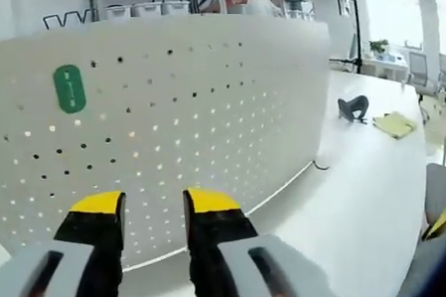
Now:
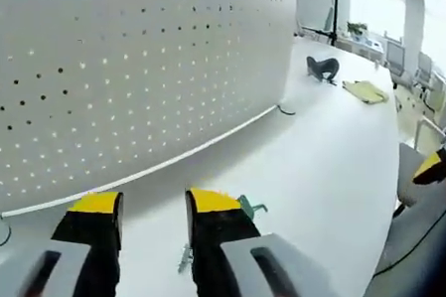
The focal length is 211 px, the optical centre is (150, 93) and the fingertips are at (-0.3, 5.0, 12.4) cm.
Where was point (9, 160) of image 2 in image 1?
[49, 224]
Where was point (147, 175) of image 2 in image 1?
[180, 253]
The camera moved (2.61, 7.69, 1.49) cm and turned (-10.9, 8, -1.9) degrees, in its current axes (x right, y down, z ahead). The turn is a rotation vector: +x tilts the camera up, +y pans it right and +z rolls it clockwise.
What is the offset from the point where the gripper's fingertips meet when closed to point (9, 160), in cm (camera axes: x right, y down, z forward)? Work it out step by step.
Same point in image 1: (49, 224)
Lens distortion: too large to triangulate
Depth: about 21.5 cm
Right of the camera: about -18.0 cm
Down from the camera: about 8.6 cm
From the fingertips = (right, down, depth) - fingertips = (-18.0, 8.6, 21.5) - (-0.3, 5.0, 12.4) = (-17.7, 3.6, 9.1) cm
Between the fingers? no
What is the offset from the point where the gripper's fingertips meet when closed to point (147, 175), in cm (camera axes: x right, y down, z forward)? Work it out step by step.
Same point in image 1: (180, 253)
Lens distortion: too large to triangulate
Depth: about 33.5 cm
Right of the camera: about -0.5 cm
Down from the camera: about 13.8 cm
From the fingertips = (right, down, depth) - fingertips = (-0.5, 13.8, 33.5) - (-0.3, 5.0, 12.4) = (-0.2, 8.8, 21.1) cm
Between the fingers? no
